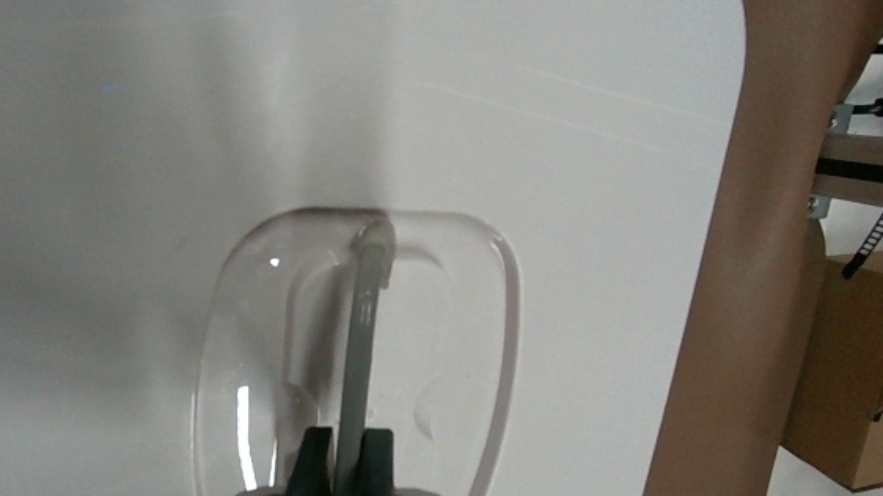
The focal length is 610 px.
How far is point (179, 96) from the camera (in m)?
0.141
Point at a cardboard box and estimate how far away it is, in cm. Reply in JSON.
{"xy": [836, 421], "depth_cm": 45.7}
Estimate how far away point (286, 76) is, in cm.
14.7
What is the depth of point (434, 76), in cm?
15.9
